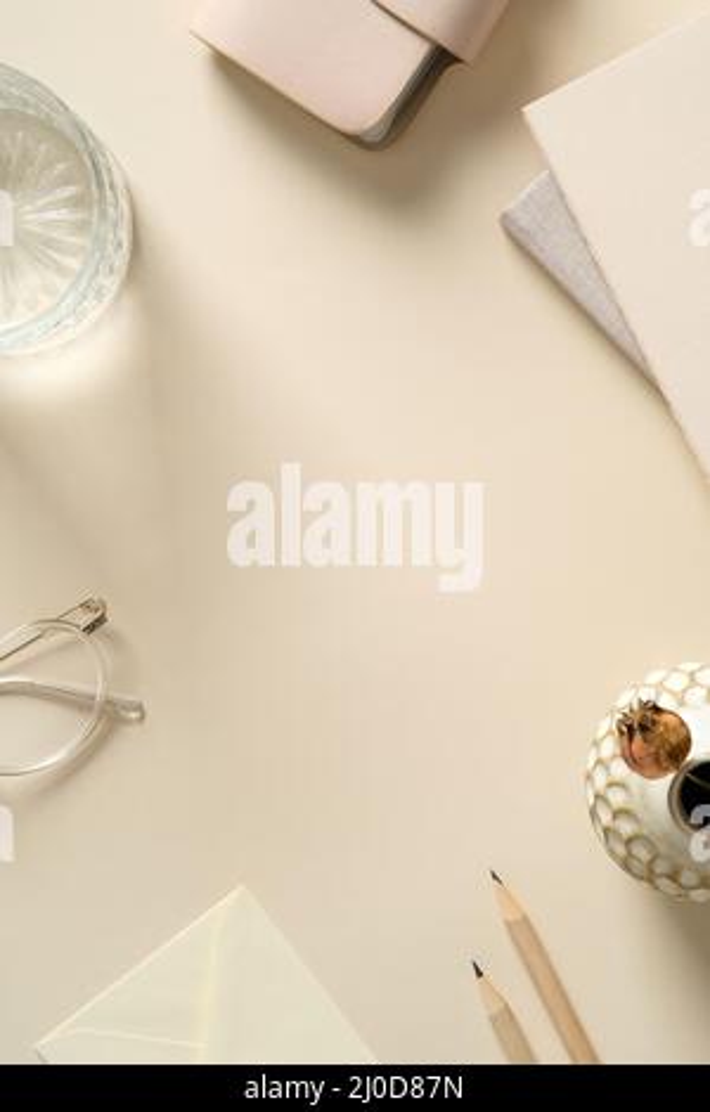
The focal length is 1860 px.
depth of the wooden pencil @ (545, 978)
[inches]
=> 22.0
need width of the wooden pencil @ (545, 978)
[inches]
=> 0.3
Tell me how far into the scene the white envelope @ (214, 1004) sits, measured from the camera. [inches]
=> 22.4
